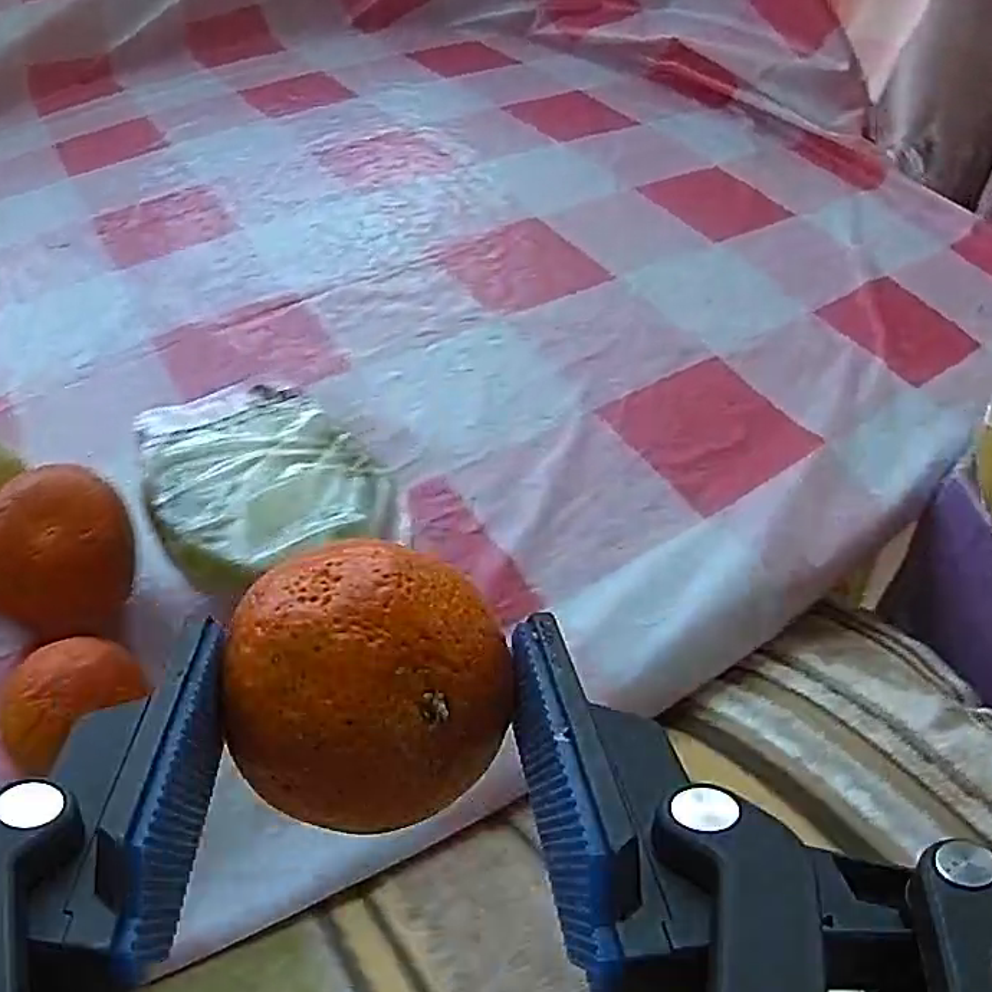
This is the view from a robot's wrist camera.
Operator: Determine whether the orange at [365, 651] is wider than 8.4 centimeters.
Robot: nope
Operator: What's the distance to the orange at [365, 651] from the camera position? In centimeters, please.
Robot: 10.5 centimeters
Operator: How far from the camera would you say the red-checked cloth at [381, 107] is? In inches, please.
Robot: 18.7 inches
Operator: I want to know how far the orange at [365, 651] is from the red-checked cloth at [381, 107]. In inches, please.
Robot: 16.6 inches
